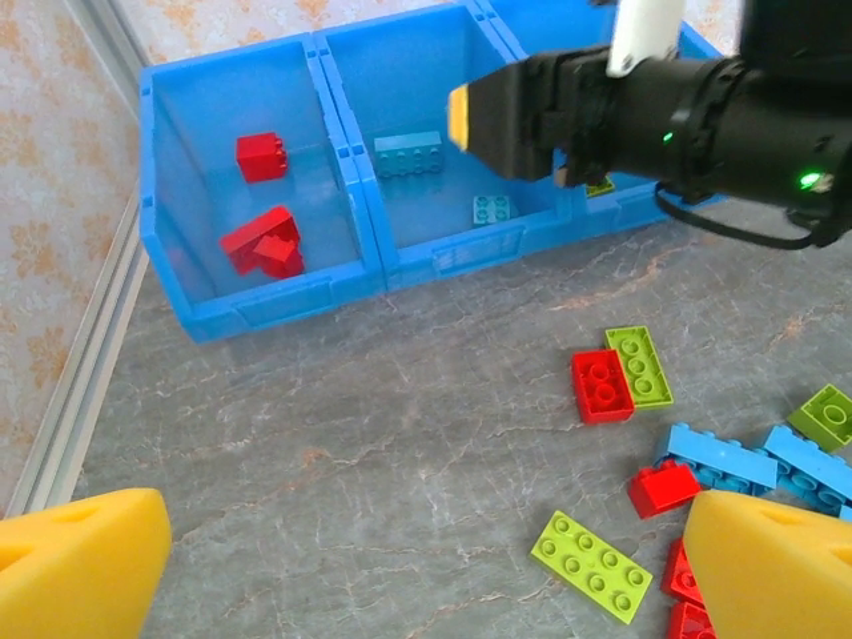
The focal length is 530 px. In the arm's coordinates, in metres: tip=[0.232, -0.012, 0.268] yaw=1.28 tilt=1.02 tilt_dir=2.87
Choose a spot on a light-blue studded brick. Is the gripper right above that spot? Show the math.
Light-blue studded brick: at (818, 475)
Spot straight below the gripper: (441, 613)
Offset right in the picture ≈ 0.230 m
Offset up in the picture ≈ 0.070 m
Picture right, in the arm's axes = (cos(yaw), sin(yaw)) = (cos(1.28), sin(1.28)) = (0.287, 0.958)
Picture up, in the arm's axes = (-sin(yaw), cos(yaw)) = (-0.958, 0.287)
Move = offset right × picture right + offset up × picture up = 0.230 × (0.287, 0.958) + 0.070 × (-0.958, 0.287) = (-0.001, 0.240) m
Target = tip + move = (0.232, -0.012) + (-0.001, 0.240) = (0.231, 0.228) m
Distance to move = √((-0.001)² + 0.240²) = 0.240 m
Lined up (within 0.02 m)? 0.240 ≥ 0.02, so no
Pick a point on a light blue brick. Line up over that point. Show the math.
Light blue brick: at (723, 465)
Spot straight below the gripper: (441, 613)
Offset right in the picture ≈ 0.176 m
Offset up in the picture ≈ 0.078 m
Picture right, in the arm's axes = (cos(yaw), sin(yaw)) = (cos(1.28), sin(1.28)) = (0.287, 0.958)
Picture up, in the arm's axes = (-sin(yaw), cos(yaw)) = (-0.958, 0.287)
Move = offset right × picture right + offset up × picture up = 0.176 × (0.287, 0.958) + 0.078 × (-0.958, 0.287) = (-0.024, 0.191) m
Target = tip + move = (0.232, -0.012) + (-0.024, 0.191) = (0.208, 0.179) m
Distance to move = √((-0.024)² + 0.191²) = 0.193 m
Lined up before the move (within 0.02 m)? 0.193 ≥ 0.02, so no
